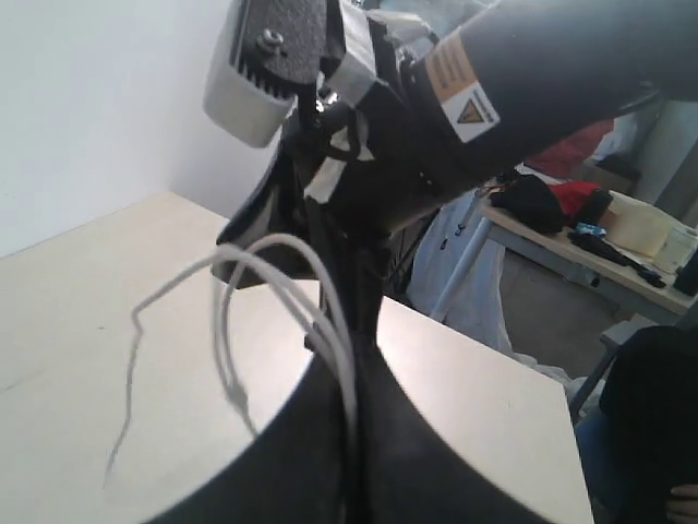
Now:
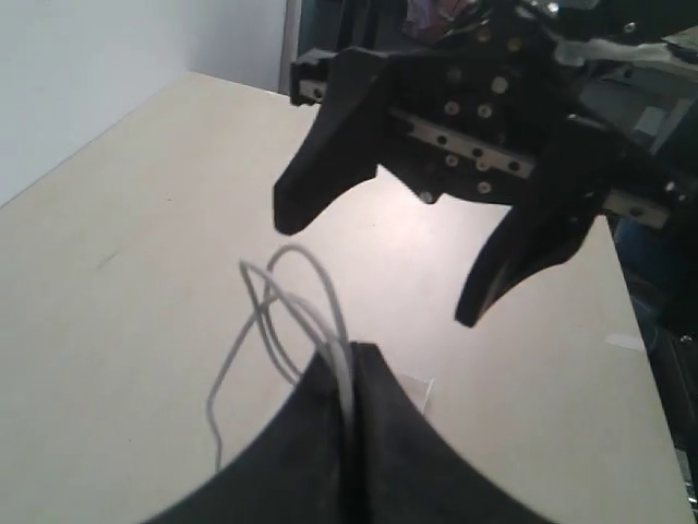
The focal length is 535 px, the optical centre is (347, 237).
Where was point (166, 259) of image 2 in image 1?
[69, 403]
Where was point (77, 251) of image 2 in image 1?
out of view
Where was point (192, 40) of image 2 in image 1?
[182, 164]
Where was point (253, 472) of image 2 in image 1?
on the gripper
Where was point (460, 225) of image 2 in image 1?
hidden
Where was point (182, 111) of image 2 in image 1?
[149, 231]
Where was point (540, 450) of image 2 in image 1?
out of view
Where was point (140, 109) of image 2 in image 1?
[104, 220]
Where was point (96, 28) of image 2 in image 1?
[81, 135]
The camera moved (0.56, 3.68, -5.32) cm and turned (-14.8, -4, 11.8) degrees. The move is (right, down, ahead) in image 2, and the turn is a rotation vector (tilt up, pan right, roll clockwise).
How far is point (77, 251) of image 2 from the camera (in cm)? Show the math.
In image 1: out of view, so can't triangulate
Depth by eye: about 54.7 cm
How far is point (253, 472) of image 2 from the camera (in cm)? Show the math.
In image 1: it moves with the camera, so can't triangulate
Depth by eye: about 6.9 cm
